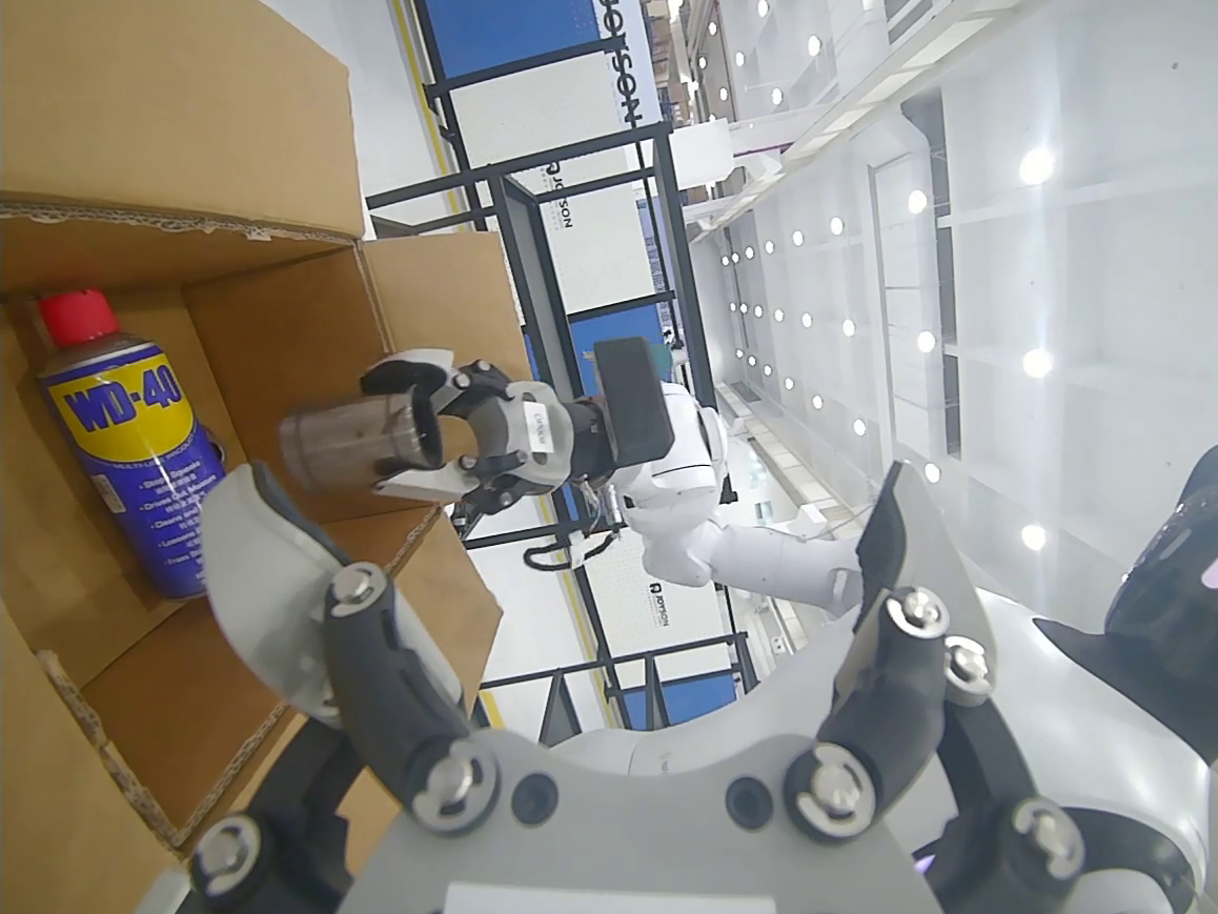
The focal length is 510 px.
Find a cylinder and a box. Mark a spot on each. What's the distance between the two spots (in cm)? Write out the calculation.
Cylinder: pixel (358, 442), depth ~ 27.3 cm
Box: pixel (180, 168), depth ~ 20.5 cm
Offset across the image ~ 12.8 cm
Depth offset = 27.3 - 20.5 = 6.8 cm
Total distance = sqrt(offset across the image**2 + depth offset**2) = sqrt(12.8**2 + 6.8**2) = 14.5 cm
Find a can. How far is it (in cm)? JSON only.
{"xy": [123, 411], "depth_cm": 26.5}
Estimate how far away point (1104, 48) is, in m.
3.557
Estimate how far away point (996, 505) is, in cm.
535.7
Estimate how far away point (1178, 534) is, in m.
0.410
